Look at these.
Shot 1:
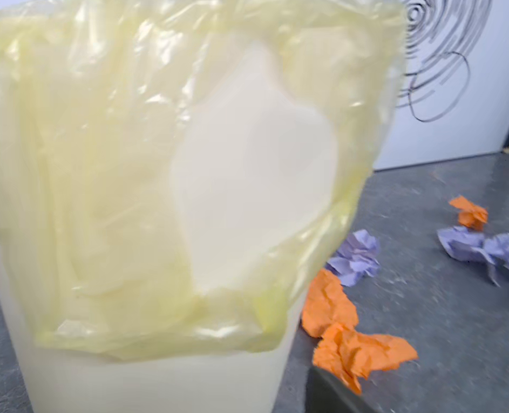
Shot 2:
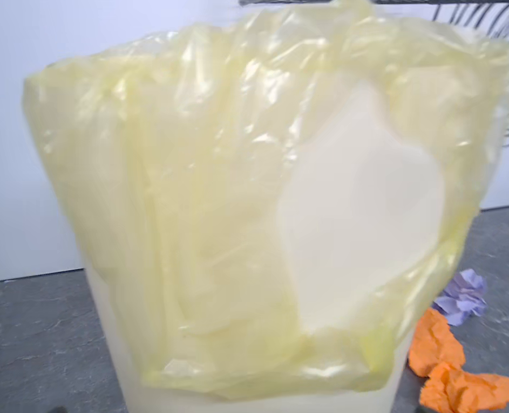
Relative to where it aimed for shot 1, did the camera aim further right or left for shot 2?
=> left
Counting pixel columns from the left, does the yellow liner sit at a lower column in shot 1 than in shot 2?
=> yes
